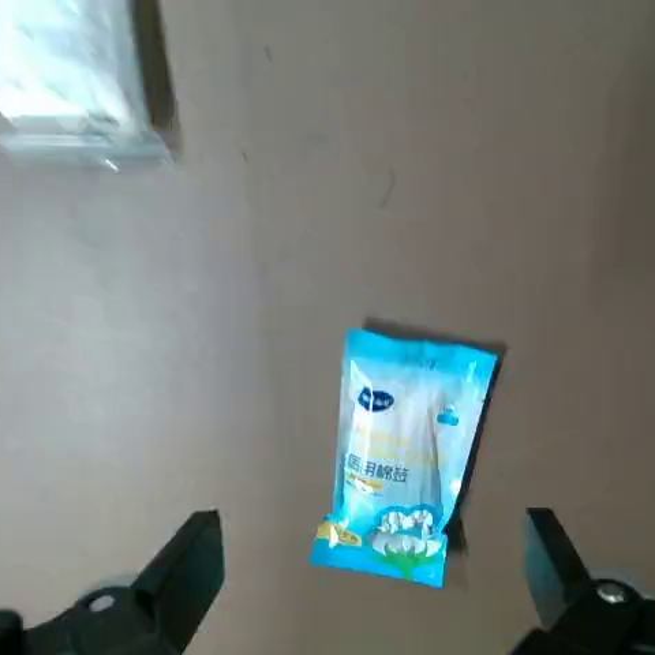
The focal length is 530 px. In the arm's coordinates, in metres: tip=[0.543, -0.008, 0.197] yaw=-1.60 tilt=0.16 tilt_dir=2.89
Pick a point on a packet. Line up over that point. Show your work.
Packet: pixel (412, 395)
Where the gripper would land: (404, 335)
Offset right in the picture ≈ 0.005 m
Offset up in the picture ≈ -0.038 m
Picture right, in the arm's axes = (cos(yaw), sin(yaw)) = (cos(-1.60), sin(-1.60)) = (-0.029, -1.000)
Picture up, in the arm's axes = (-sin(yaw), cos(yaw)) = (1.000, -0.029)
Move = offset right × picture right + offset up × picture up = 0.005 × (-0.029, -1.000) + (-0.038) × (1.000, -0.029) = (-0.038, -0.004) m
Target = tip + move = (0.543, -0.008) + (-0.038, -0.004) = (0.505, -0.012) m
Length of the move = √((-0.038)² + (-0.004)²) = 0.038 m
Lined up before the move (within 0.02 m)? 0.038 ≥ 0.02, so no
